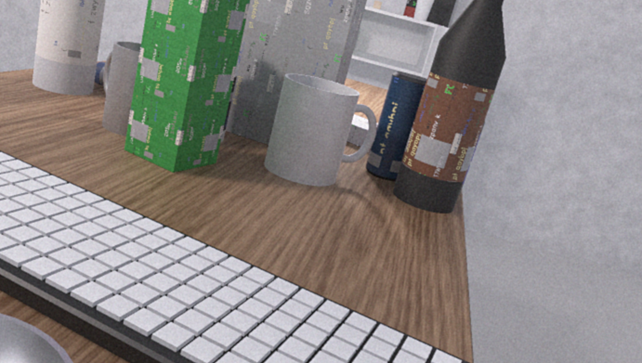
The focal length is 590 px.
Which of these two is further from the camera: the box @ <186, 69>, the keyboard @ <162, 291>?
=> The box.
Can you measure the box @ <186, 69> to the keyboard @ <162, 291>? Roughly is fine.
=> 0.27 m.
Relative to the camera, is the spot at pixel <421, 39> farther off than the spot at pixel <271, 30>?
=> Yes.
